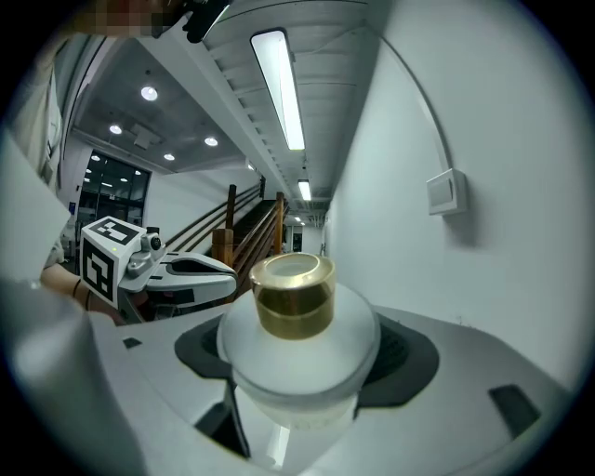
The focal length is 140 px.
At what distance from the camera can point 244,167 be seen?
13.574 ft

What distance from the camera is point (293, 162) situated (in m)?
2.351

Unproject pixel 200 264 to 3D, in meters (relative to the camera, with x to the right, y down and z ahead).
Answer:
(-0.130, 0.037, 0.161)

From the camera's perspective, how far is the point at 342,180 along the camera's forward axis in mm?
1793

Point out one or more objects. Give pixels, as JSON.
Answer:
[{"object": "gold cap", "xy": [294, 292]}]

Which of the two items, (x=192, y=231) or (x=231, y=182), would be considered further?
(x=231, y=182)

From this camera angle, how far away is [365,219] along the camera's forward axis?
34.73 inches

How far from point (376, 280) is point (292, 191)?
11.631ft

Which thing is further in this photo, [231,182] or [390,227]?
[231,182]

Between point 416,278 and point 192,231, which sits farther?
point 192,231

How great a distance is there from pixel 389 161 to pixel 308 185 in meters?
2.140

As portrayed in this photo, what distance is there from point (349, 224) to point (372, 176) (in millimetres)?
693

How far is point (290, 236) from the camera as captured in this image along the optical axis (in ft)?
15.491

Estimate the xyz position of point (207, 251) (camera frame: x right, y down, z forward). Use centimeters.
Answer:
(-202.7, 33.4, 279.6)

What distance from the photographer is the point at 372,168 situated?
0.744 metres

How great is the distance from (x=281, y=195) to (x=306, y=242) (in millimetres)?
1904

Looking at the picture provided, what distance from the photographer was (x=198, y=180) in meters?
2.485

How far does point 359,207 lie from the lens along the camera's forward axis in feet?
3.414
